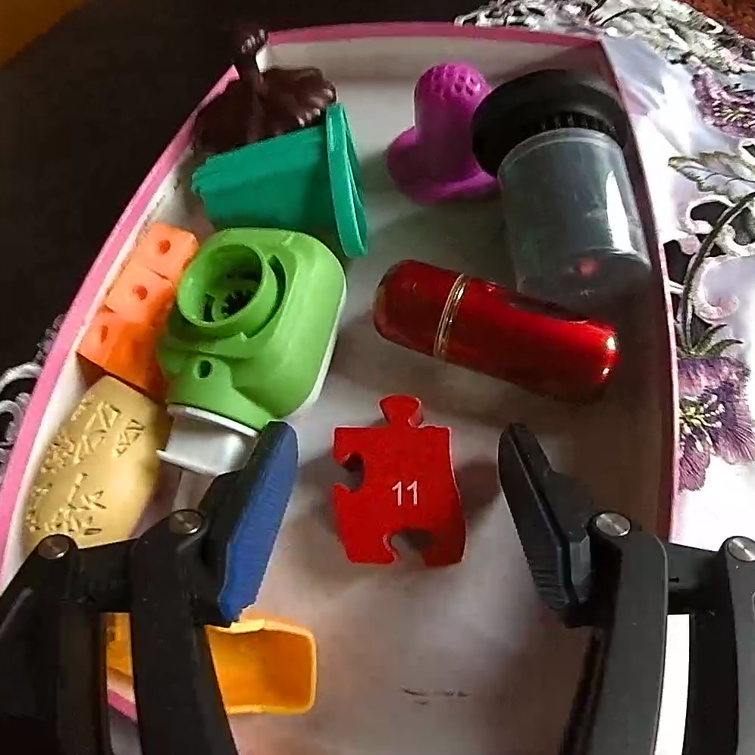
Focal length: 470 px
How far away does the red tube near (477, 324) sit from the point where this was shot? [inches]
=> 4.8 in.
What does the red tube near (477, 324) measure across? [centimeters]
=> The red tube near (477, 324): about 2.3 cm.
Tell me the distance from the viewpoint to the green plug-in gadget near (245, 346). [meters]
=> 0.113 m or so.
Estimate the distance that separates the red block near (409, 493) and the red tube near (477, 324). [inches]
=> Looks like 1.9 in.
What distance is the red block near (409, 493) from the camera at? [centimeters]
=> I'd estimate 11.2 cm.
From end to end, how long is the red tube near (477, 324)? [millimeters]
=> My estimate is 68 mm.
